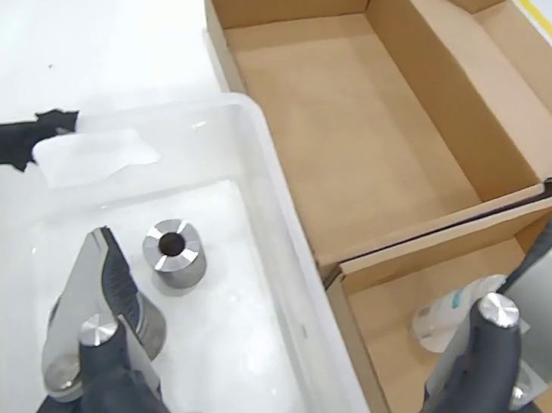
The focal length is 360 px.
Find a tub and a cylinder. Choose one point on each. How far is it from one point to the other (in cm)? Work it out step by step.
Tub: pixel (288, 213), depth ≈ 21.7 cm
Cylinder: pixel (174, 257), depth ≈ 24.2 cm
Gap across the image ≈ 8.4 cm
Depth gap = 24.2 − 21.7 = 2.5 cm
Distance = √(gap across the image² + depth gap²) = √(8.4² + 2.5²) = 8.8 cm
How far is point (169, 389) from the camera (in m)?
0.251
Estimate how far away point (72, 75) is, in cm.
36.0
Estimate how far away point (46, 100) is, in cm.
34.2
